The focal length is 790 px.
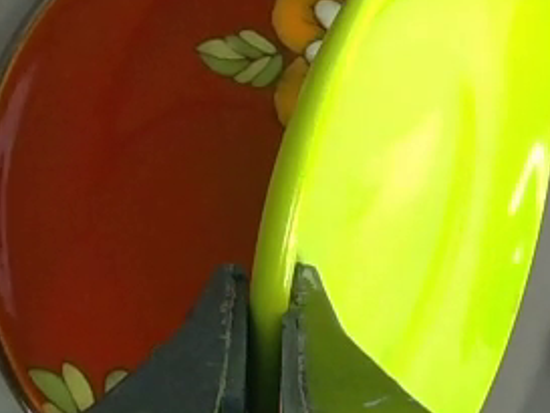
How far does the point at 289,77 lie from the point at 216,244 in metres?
0.05

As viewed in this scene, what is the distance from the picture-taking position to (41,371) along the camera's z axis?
0.568ft

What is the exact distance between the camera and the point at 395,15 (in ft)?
0.56

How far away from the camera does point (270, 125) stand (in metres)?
0.22

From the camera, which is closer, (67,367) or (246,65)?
(67,367)

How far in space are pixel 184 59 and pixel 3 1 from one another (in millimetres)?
46

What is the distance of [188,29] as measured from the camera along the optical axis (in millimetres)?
198

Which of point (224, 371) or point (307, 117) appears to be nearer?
point (224, 371)

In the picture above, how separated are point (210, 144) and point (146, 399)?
12.6 cm

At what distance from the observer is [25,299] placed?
6.74 inches

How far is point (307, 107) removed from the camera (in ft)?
0.38

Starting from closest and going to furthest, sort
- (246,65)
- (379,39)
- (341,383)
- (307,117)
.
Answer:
(341,383) < (307,117) < (379,39) < (246,65)

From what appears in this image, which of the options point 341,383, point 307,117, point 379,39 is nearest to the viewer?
point 341,383

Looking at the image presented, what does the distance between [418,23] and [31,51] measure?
0.283ft

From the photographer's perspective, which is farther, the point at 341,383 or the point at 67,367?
the point at 67,367

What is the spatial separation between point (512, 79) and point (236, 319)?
129 millimetres

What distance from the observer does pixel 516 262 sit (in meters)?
0.23

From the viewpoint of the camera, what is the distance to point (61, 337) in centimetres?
17.6

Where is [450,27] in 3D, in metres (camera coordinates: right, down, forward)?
(0.042, -0.043, 0.187)

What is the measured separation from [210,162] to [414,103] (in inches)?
2.13

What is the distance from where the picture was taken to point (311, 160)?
0.12 metres

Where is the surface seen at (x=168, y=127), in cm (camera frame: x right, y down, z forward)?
(-2.7, -2.0, 19.6)

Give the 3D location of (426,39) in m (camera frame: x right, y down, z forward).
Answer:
(0.035, -0.039, 0.183)
